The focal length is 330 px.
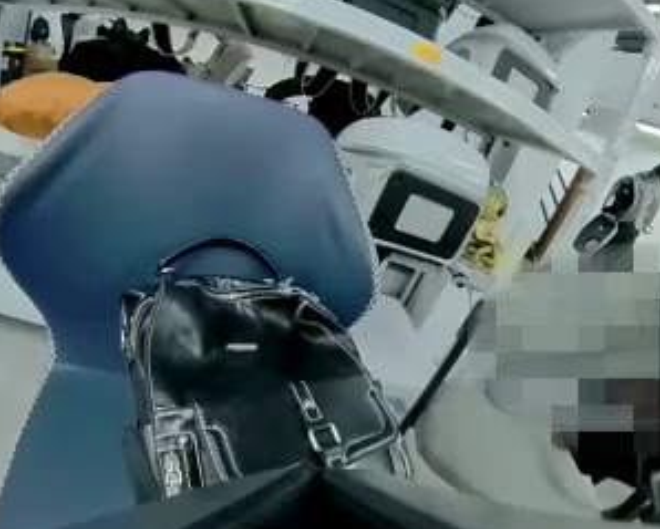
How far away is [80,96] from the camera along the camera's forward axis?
1.652ft

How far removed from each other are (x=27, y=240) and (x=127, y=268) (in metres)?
0.119

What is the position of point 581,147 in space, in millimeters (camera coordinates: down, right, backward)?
(-313, 639, -746)

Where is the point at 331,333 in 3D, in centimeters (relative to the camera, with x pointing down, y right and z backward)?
(8.4, 0.2, -40.1)

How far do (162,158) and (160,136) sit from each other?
0.085ft

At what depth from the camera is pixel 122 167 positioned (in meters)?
0.336

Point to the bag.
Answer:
[244, 388]

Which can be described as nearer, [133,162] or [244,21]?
[133,162]

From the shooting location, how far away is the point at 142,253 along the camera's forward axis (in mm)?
367

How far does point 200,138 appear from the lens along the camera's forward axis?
0.373 m

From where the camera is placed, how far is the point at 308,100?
132.9 cm

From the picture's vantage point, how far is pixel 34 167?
0.890 feet

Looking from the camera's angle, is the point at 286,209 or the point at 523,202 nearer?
the point at 286,209

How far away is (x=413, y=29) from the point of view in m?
0.823

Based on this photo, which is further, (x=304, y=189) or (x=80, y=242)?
(x=304, y=189)

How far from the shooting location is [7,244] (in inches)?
10.49

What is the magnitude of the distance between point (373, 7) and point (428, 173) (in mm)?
522

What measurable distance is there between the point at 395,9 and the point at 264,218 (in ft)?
2.534
